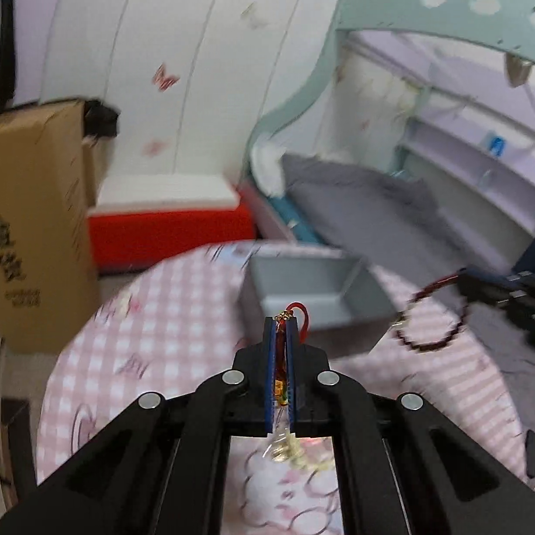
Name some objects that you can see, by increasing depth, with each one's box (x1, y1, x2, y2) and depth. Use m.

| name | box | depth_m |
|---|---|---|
| gray storage box | [239, 255, 398, 358] | 0.325 |
| cardboard box | [82, 137, 111, 207] | 0.771 |
| white pillow | [250, 134, 287, 197] | 1.288 |
| white pillow | [318, 150, 356, 164] | 1.613 |

